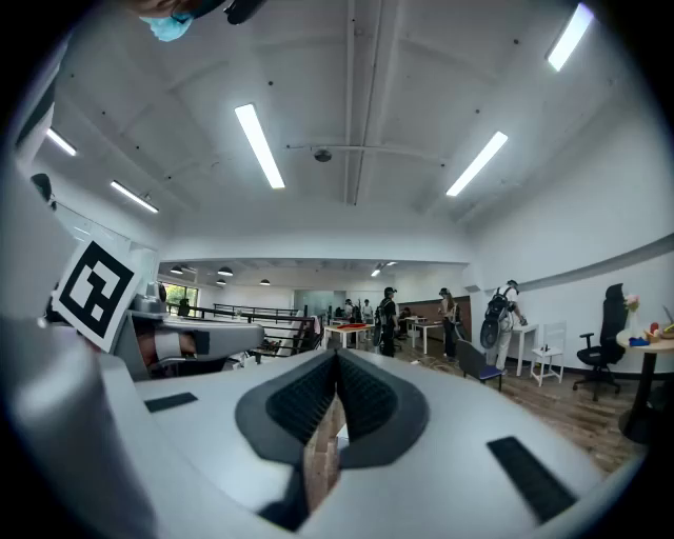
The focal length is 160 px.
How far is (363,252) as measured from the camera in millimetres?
3232

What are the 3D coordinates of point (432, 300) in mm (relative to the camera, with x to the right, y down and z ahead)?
(3429, 1112, 5339)

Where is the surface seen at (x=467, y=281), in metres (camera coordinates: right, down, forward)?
(3.167, 0.274, 3.320)

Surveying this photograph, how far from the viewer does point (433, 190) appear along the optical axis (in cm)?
288.8

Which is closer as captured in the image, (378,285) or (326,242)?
(326,242)

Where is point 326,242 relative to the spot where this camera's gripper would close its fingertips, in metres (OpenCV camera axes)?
(-0.262, -0.640, 3.165)

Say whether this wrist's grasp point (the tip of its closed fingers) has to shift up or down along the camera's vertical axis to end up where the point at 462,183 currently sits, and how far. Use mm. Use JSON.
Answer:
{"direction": "up", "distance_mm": 1337}

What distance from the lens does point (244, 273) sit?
679.4 cm

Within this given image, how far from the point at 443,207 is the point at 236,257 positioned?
5004 millimetres

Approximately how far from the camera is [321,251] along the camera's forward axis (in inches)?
126.91

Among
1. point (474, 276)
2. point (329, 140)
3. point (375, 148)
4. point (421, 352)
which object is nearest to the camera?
point (375, 148)

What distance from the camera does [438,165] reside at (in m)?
2.270

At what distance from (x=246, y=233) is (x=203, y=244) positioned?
4.356 ft

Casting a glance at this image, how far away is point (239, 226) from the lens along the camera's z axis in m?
3.370

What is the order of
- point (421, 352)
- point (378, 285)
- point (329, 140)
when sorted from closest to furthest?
point (329, 140) < point (421, 352) < point (378, 285)

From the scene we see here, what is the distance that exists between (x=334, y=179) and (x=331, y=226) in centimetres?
98.9

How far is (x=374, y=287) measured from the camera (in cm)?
659.6

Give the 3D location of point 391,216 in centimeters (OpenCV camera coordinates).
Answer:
(118.7, -125.6, 345.4)

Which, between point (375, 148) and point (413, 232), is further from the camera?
point (413, 232)

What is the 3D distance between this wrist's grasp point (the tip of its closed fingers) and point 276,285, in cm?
707.6

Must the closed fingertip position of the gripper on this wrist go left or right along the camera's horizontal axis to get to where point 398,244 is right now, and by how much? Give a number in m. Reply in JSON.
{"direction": "right", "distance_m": 1.284}

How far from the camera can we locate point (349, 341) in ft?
17.827

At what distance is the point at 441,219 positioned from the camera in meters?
3.478

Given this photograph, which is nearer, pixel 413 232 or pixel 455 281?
pixel 413 232

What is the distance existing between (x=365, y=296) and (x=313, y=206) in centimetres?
434.2

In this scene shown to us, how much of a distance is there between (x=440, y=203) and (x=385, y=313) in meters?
2.840

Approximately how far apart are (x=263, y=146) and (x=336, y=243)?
85.24 inches
